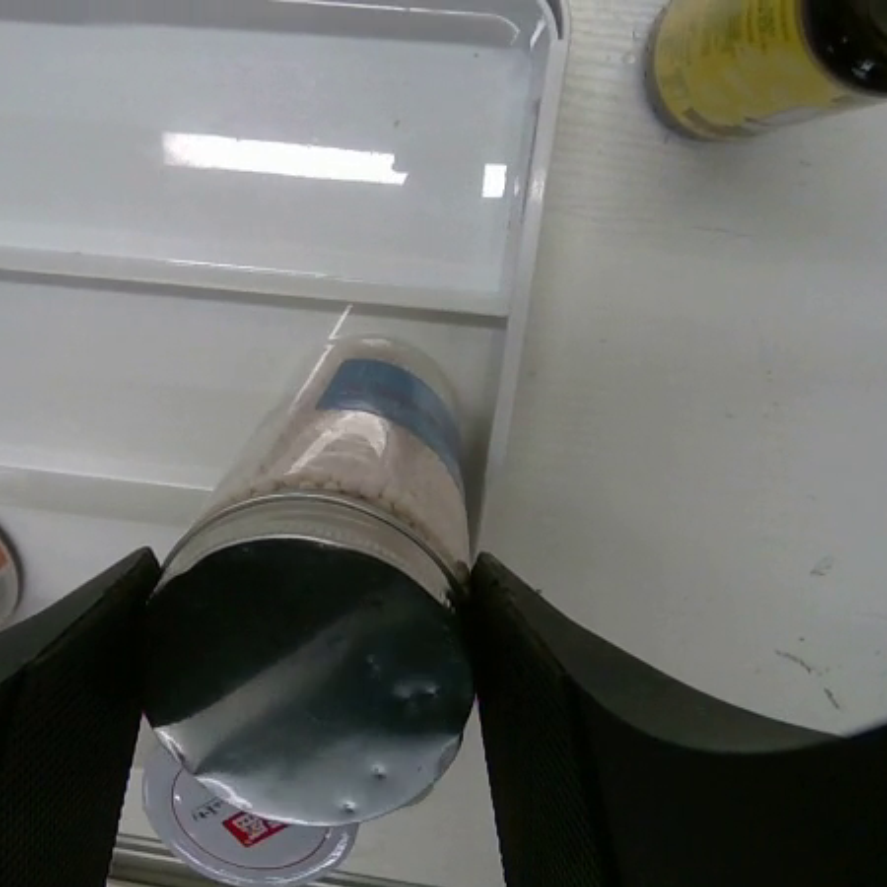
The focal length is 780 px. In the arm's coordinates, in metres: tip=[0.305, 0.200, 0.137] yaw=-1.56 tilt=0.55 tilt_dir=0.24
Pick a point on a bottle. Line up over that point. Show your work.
Bottle: at (734, 68)
Going straight down, the gripper lands at: (315, 570)
Gap right in the image ≈ 0.080 m
Gap up in the image ≈ 0.094 m
Image right, in the arm's axes = (cos(yaw), sin(yaw)) = (cos(-1.56), sin(-1.56)) = (0.011, -1.000)
Image up, in the arm's axes = (-sin(yaw), cos(yaw)) = (1.000, 0.011)
Move = gap right × image right + gap up × image up = 0.080 × (0.011, -1.000) + 0.094 × (1.000, 0.011) = (0.095, -0.079) m
Goal = tip + move = (0.305, 0.200) + (0.095, -0.079) = (0.400, 0.121) m
Distance to move = √(0.095² + (-0.079)²) = 0.124 m
Lined up to begin with (within 0.02 m)? 0.124 ≥ 0.02, so no
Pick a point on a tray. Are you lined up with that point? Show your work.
Tray: at (38, 245)
Going straight down, the gripper lands at: (315, 570)
Gap right in the image ≈ -0.114 m
Gap up in the image ≈ 0.053 m
Image right, in the arm's axes = (cos(yaw), sin(yaw)) = (cos(-1.56), sin(-1.56)) = (0.011, -1.000)
Image up, in the arm's axes = (-sin(yaw), cos(yaw)) = (1.000, 0.011)
Move = gap right × image right + gap up × image up = -0.114 × (0.011, -1.000) + 0.053 × (1.000, 0.011) = (0.052, 0.115) m
Goal = tip + move = (0.305, 0.200) + (0.052, 0.115) = (0.357, 0.315) m
Distance to move = √(0.052² + 0.115²) = 0.126 m
Lined up (within 0.02 m)? 0.126 ≥ 0.02, so no
